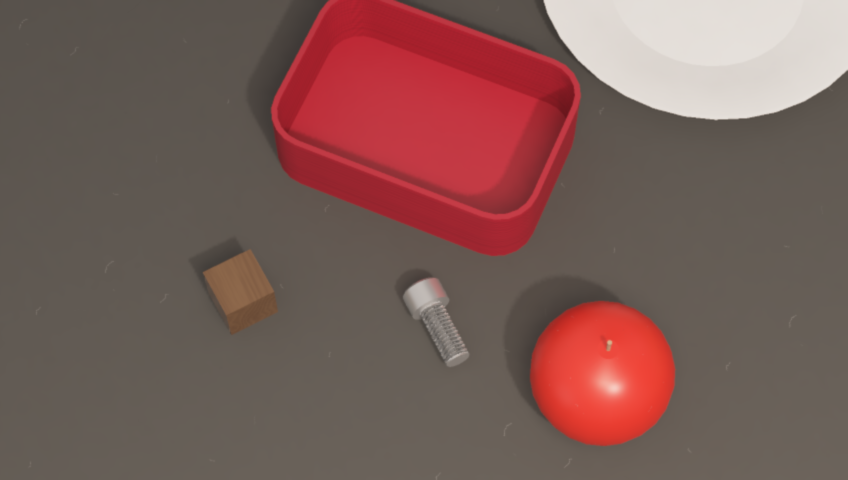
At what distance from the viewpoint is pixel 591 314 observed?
105.3cm

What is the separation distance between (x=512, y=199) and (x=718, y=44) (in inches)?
6.98

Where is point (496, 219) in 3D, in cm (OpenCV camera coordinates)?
(4.3, -1.2, 109.8)

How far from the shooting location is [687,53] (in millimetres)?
1202

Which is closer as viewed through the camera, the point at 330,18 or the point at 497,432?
the point at 497,432

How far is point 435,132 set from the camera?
117.9cm

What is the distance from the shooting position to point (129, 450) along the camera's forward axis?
1.09 m

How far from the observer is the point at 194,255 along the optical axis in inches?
45.16

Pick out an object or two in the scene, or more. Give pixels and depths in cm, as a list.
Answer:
- bin (426, 122): 118.3 cm

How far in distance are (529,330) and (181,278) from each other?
0.714 feet

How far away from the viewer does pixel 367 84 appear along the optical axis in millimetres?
1194

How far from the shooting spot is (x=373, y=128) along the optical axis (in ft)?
3.87

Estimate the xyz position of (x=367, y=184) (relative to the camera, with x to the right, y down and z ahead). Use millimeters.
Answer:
(-35, -34, 1127)

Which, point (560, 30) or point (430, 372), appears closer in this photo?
point (430, 372)

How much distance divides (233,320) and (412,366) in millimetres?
112

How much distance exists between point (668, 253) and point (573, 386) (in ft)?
0.49

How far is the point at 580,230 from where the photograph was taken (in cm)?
115.4
